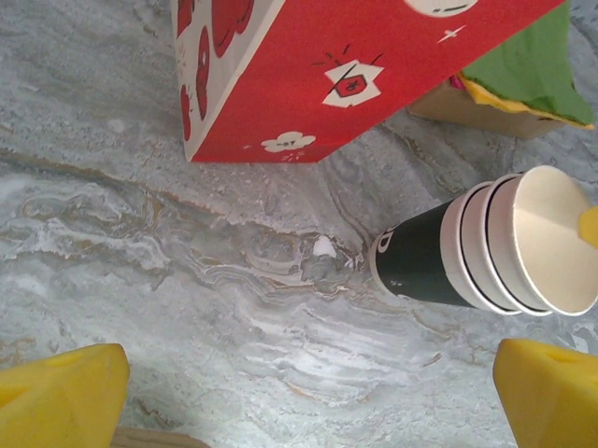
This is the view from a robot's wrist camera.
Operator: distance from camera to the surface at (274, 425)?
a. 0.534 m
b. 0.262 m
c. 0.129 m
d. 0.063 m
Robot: b
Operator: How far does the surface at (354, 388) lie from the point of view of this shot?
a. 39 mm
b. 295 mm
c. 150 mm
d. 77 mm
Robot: b
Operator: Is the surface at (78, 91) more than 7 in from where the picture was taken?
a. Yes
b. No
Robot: a
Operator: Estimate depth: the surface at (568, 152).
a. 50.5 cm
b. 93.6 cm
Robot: a
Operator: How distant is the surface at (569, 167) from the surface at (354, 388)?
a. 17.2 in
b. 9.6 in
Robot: a
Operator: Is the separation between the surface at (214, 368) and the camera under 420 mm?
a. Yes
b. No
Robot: a
